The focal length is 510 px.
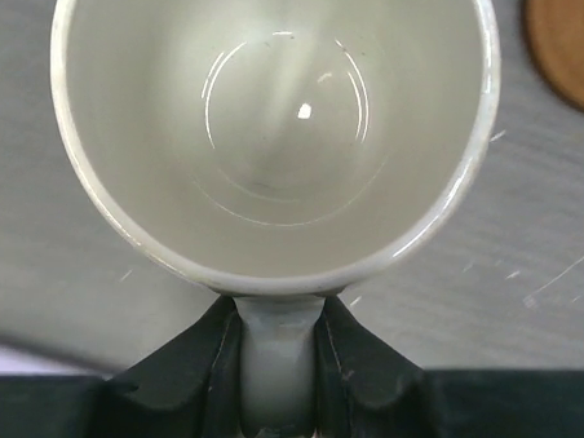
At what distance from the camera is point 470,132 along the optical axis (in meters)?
0.091

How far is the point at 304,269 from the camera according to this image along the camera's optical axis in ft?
0.310

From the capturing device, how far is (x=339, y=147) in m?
0.136

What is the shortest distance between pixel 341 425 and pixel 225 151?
0.082 m

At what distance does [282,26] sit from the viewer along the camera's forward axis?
0.131 m

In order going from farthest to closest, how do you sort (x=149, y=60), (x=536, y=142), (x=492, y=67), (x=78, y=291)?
(x=536, y=142), (x=78, y=291), (x=149, y=60), (x=492, y=67)

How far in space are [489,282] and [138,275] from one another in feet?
0.587

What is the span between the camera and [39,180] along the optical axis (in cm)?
23.7

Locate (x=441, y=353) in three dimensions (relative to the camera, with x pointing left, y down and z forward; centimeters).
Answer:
(-7.8, 7.0, 26.2)

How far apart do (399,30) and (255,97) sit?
0.041 meters

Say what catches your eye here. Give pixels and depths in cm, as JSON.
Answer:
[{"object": "white cup", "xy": [274, 85], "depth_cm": 13.5}]

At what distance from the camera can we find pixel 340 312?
11.5 centimetres

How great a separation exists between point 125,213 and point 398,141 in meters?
0.065

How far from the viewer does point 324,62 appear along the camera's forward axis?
0.134m

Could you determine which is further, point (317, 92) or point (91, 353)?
point (91, 353)

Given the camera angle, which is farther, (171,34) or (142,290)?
(142,290)

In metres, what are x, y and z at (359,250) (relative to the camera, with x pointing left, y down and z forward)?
(-0.013, 0.006, 0.096)

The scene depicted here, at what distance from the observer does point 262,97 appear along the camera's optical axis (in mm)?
135
